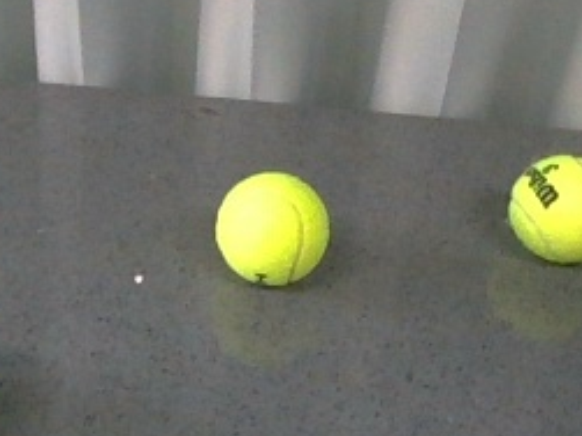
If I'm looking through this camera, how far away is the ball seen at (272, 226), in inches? 20.8 in
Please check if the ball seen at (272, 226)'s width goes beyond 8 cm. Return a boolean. false
